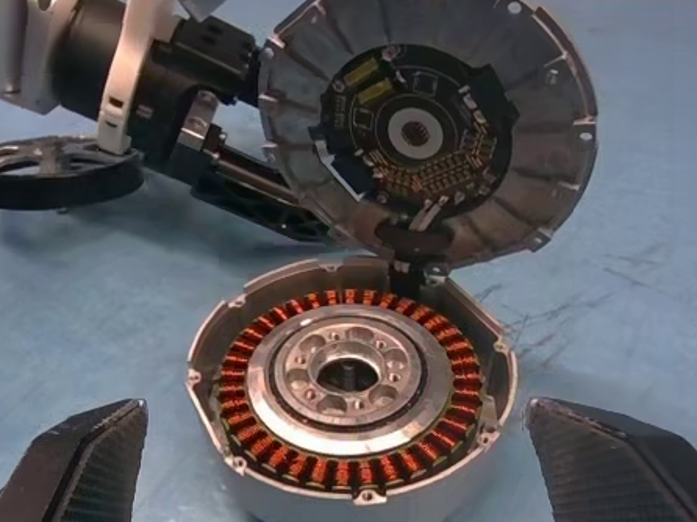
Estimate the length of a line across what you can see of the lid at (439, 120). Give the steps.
Actual size ≈ 9.0 cm
Endpoints: (263, 120), (596, 120)
Apparent size = 596 - 263 = 333 px
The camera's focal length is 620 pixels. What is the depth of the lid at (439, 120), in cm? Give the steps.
Distance = focal length * actual size / apparent size = 620 * 9.0 / 333 = 16.8 cm
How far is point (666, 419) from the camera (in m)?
0.195
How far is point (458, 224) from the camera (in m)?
0.187
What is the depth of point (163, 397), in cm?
22.2
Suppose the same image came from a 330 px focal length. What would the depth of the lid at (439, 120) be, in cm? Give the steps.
Distance = focal length * actual size / apparent size = 330 * 9.0 / 333 = 8.9 cm
